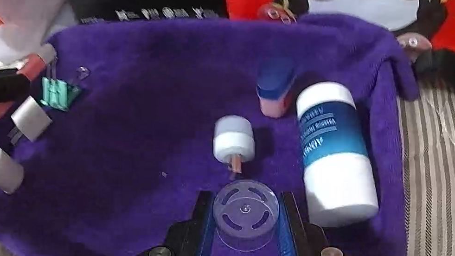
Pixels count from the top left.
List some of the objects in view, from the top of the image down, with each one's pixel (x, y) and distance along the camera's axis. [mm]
- white cylindrical cap: [315, 94], 159 mm
- teal binder clip: [59, 94], 219 mm
- white cylindrical cap: [30, 118], 195 mm
- white cylindrical cap: [233, 134], 161 mm
- white cylindrical cap: [341, 188], 122 mm
- white pill bottle: [341, 190], 122 mm

